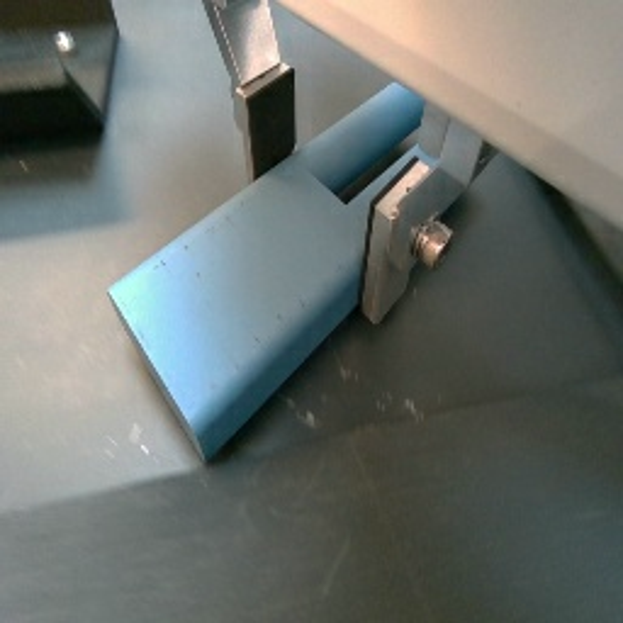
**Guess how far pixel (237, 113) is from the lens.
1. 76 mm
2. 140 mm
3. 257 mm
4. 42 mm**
2

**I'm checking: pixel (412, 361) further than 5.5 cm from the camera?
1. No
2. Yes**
2

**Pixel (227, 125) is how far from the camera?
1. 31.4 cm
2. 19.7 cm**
2

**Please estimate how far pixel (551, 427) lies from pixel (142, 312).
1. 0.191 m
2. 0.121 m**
2

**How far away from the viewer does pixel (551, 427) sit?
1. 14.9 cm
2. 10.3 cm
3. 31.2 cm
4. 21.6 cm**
2

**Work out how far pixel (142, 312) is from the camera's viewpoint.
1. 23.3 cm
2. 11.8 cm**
2

